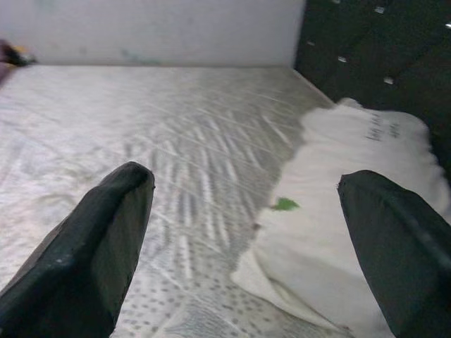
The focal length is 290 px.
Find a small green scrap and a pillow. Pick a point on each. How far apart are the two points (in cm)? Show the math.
Small green scrap: pixel (285, 204), depth ≈ 50.1 cm
Pillow: pixel (352, 212), depth ≈ 9.7 cm
Offset across the image ≈ 8.0 cm
Depth offset = 50.1 - 9.7 = 40.4 cm
Straight-line distance = sqrt(offset across the image^2 + depth offset^2) = sqrt(8.0^2 + 40.4^2) = 41.2 cm
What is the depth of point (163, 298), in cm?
46.1
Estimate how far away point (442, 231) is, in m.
0.065
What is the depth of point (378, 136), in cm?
60.4
